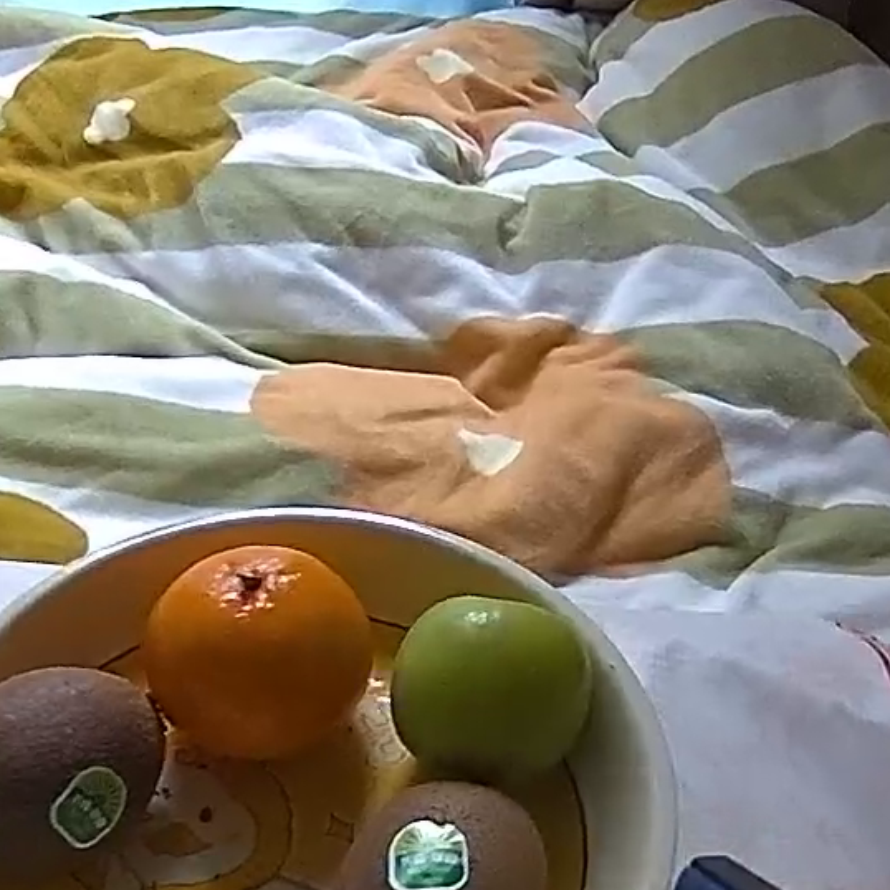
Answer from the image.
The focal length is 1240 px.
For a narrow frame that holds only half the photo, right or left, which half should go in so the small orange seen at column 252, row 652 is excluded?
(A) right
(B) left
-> (A) right
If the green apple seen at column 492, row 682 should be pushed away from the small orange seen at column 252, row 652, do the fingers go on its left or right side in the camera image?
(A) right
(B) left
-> (B) left
